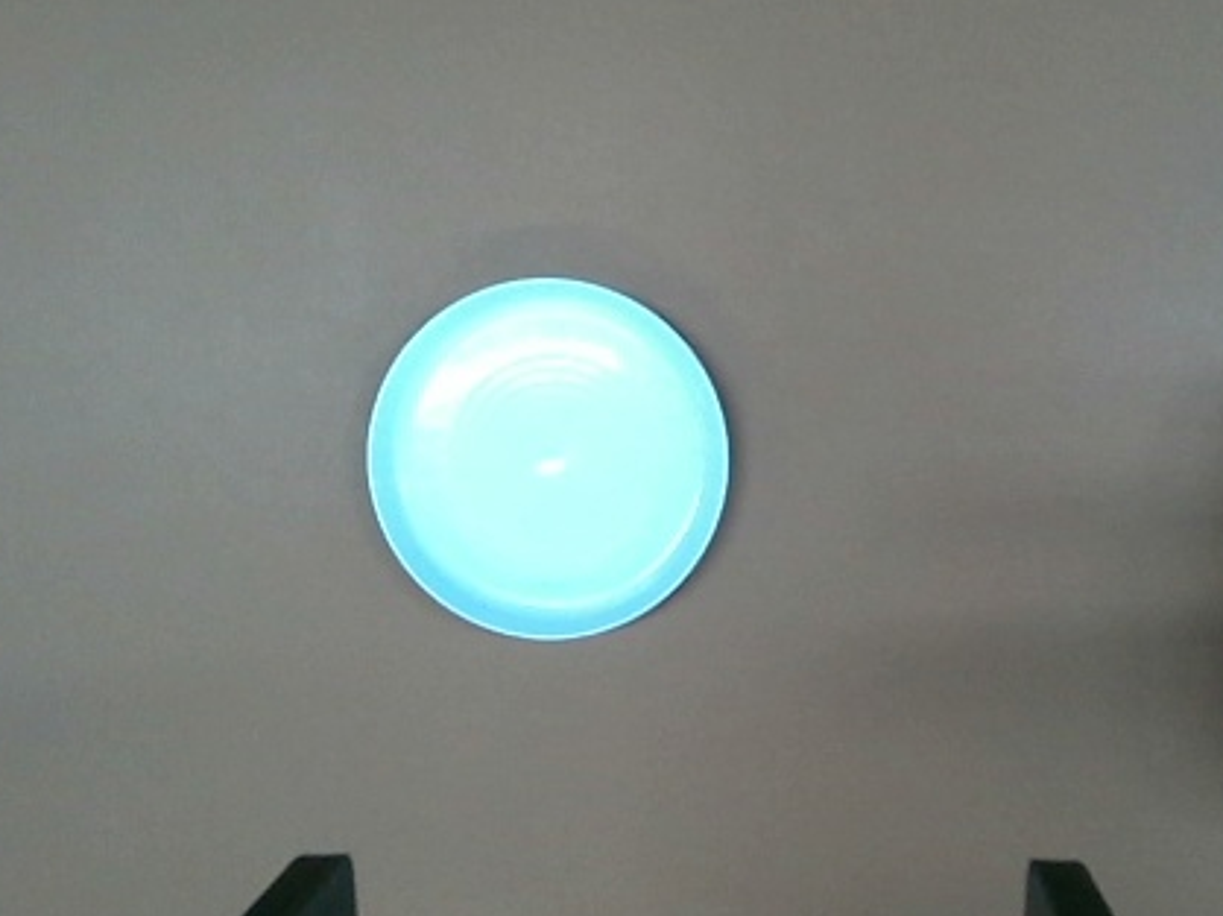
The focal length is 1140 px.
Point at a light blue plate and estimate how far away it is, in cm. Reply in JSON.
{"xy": [548, 431], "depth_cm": 59.3}
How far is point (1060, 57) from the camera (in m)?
0.588
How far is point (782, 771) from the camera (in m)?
0.615
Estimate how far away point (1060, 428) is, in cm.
60.2
